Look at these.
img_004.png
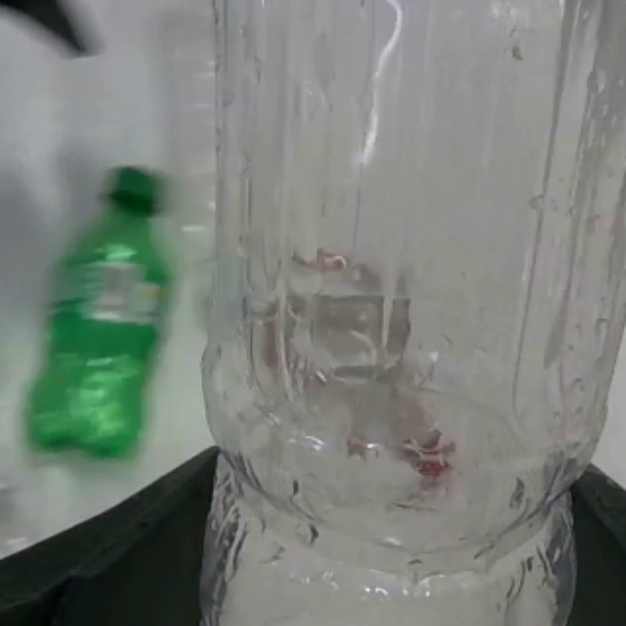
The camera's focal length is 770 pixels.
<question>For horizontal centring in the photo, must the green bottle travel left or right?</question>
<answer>Right</answer>
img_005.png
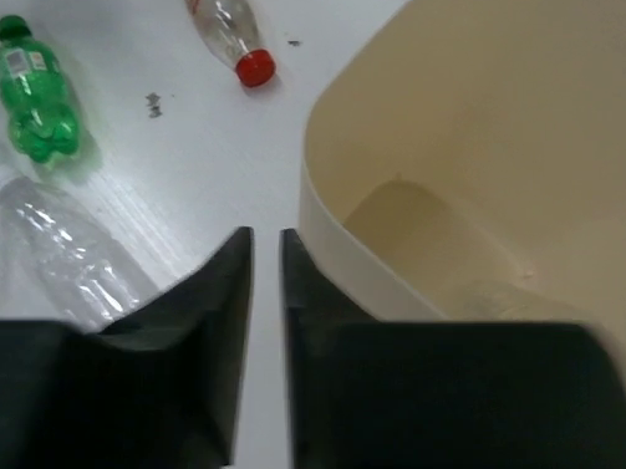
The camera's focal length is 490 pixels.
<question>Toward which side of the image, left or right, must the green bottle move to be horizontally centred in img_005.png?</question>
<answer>Right</answer>
